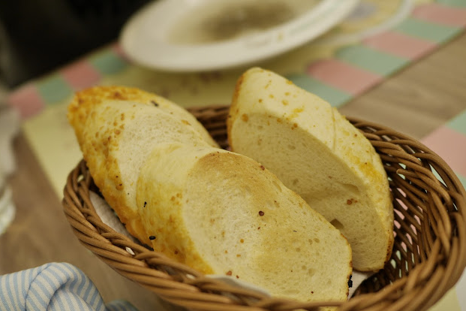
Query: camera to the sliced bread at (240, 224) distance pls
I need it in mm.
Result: It's roughly 349 mm from the lens.
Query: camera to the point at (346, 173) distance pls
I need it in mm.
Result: It's roughly 365 mm from the lens.
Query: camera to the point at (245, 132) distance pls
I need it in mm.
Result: It's roughly 393 mm from the lens.
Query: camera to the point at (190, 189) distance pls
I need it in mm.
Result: It's roughly 339 mm from the lens.
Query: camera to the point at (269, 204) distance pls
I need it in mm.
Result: It's roughly 354 mm from the lens.
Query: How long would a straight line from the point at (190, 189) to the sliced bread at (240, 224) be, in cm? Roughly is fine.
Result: Looks like 3 cm.
